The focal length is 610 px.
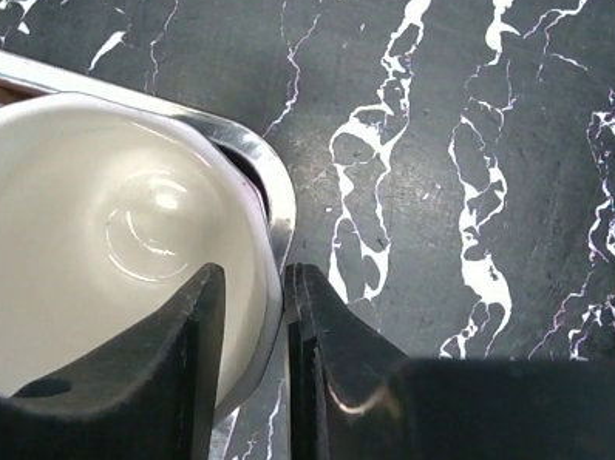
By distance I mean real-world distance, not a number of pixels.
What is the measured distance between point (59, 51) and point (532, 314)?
217 mm

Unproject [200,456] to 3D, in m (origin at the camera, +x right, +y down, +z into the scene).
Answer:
(-0.018, 0.038, 0.104)

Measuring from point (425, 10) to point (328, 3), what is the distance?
38 mm

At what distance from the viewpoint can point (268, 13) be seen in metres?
0.23

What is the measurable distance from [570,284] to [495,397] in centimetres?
24.4

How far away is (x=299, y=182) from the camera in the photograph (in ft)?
0.79

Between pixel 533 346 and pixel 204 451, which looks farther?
pixel 533 346

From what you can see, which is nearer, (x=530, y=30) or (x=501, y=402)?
(x=501, y=402)

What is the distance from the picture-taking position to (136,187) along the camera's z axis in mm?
167

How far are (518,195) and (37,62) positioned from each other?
193mm

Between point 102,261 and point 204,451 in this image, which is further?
point 102,261

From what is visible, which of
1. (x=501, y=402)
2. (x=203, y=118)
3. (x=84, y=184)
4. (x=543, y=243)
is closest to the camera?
(x=501, y=402)

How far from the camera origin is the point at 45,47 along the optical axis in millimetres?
224

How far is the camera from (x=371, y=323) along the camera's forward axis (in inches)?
9.92

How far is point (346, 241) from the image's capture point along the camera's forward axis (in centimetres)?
24.6

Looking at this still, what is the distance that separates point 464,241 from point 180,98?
0.417 feet

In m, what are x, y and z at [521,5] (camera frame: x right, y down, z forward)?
(0.084, -0.089, 0.238)

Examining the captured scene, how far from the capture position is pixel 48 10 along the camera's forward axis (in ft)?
0.73

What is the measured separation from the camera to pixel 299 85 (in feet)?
0.77

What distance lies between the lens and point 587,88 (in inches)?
9.65

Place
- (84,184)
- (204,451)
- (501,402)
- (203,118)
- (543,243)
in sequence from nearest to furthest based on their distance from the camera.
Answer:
1. (501,402)
2. (204,451)
3. (84,184)
4. (203,118)
5. (543,243)

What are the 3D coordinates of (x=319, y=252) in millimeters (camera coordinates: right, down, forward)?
(4, 9, 245)

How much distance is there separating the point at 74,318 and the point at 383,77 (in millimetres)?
145
